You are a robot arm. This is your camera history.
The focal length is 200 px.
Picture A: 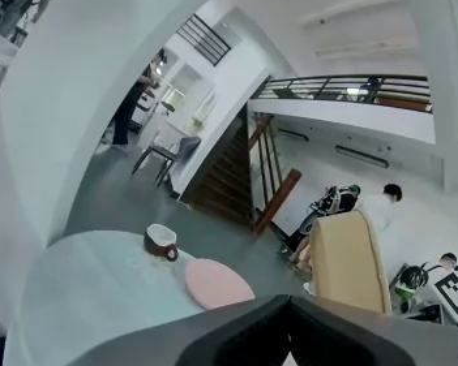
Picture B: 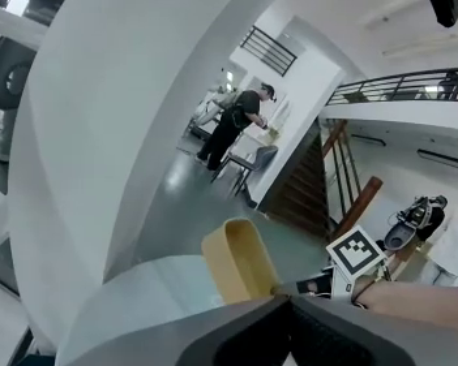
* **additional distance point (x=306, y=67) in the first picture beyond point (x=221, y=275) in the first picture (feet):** 16.2
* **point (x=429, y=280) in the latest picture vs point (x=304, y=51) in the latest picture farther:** point (x=304, y=51) in the latest picture
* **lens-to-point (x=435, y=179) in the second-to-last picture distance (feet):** 6.8
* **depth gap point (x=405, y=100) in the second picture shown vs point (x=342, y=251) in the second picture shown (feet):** 7.0
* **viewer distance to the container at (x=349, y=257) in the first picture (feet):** 0.4
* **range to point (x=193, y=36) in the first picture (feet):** 16.7
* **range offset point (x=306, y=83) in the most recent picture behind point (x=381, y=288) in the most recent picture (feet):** 8.4
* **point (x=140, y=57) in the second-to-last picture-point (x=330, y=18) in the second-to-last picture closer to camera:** point (x=140, y=57) in the second-to-last picture
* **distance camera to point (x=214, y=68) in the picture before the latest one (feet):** 18.1
